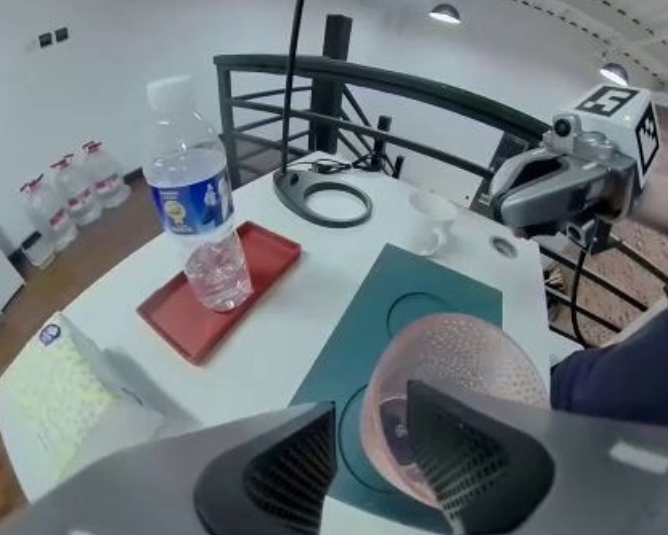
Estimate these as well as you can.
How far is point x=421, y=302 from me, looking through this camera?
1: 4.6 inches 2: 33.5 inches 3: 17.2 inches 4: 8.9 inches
4
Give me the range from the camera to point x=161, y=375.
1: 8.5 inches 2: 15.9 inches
1
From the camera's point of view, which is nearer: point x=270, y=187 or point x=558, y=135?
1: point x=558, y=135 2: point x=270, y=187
1
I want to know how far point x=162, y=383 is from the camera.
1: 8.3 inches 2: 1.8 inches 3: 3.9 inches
1
